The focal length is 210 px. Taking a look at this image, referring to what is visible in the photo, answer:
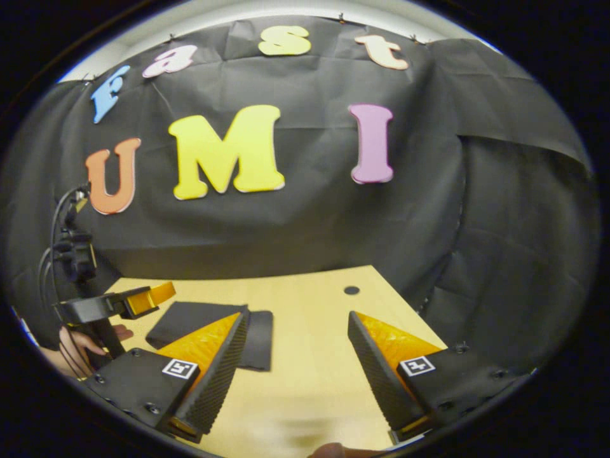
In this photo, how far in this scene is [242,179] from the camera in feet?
1.951

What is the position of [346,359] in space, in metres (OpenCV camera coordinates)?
(0.099, 0.335, 0.369)

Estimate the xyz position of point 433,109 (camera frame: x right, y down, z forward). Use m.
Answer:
(0.517, -0.540, 0.552)

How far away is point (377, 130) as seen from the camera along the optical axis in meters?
0.580

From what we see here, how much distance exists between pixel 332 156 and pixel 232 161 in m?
0.309

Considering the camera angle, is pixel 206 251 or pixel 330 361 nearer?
pixel 330 361

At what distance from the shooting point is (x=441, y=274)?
790 mm

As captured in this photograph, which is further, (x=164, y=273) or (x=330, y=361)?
(x=164, y=273)

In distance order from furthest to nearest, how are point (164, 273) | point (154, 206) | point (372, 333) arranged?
point (164, 273)
point (154, 206)
point (372, 333)

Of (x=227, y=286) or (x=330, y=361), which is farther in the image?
(x=227, y=286)

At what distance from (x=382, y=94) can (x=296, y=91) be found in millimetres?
311

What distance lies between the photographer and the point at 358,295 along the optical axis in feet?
2.019

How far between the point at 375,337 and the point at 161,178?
0.748 metres

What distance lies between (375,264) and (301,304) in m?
0.375

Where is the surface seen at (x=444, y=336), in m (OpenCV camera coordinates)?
(0.662, 0.559, 0.657)

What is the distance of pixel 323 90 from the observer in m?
0.545

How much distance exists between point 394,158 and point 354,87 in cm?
33.0

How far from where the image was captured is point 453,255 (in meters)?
0.729

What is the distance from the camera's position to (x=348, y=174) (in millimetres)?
626

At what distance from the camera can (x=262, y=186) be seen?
2.005ft

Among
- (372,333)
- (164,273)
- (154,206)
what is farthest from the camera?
(164,273)

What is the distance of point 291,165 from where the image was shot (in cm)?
60.2

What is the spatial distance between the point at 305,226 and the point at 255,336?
1.380 ft
